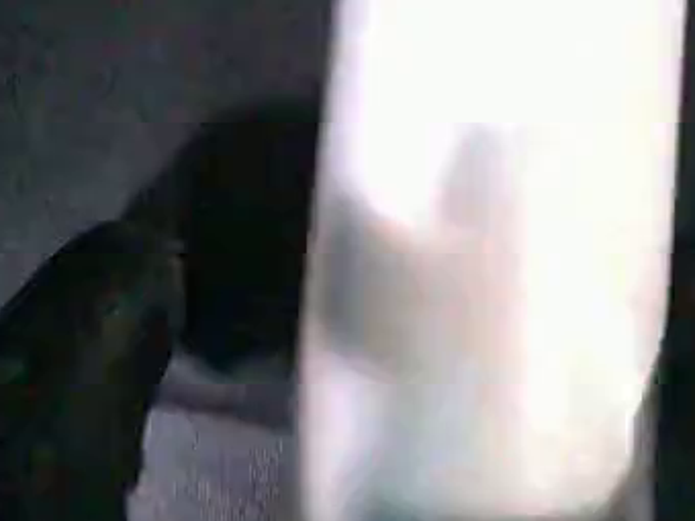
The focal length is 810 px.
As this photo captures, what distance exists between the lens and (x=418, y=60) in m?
0.080

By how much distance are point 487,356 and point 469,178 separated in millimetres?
17

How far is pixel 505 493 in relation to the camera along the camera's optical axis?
78 mm

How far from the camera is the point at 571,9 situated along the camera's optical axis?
0.081 meters

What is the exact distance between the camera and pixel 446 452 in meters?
0.078

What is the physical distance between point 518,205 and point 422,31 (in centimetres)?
2.0

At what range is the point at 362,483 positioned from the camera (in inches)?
3.11

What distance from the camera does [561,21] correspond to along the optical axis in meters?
0.081

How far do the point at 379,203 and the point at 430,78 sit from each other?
14mm

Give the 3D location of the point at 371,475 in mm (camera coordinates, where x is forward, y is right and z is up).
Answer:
(79, 2, -20)

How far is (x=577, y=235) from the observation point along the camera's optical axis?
0.080m

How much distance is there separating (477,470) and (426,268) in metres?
0.019

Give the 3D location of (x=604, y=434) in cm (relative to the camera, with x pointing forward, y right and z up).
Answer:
(8.1, 2.5, -1.7)

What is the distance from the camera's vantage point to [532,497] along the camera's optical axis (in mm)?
78

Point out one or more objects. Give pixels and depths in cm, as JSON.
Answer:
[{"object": "leg", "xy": [495, 107], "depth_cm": 8.0}]
